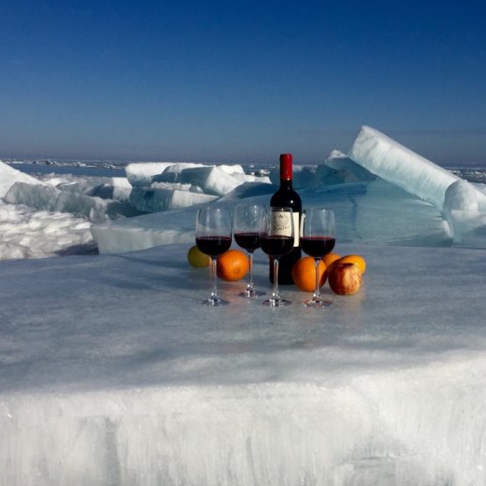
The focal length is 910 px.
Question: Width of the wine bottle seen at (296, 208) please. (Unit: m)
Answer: roughly 0.07 m

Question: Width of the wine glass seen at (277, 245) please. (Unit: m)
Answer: roughly 0.07 m

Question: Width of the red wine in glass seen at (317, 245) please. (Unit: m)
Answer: roughly 0.07 m

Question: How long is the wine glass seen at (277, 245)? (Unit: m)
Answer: roughly 0.21 m

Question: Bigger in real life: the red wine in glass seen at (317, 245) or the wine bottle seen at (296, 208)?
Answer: the wine bottle

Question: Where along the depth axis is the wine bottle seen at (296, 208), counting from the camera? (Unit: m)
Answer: roughly 2.04 m

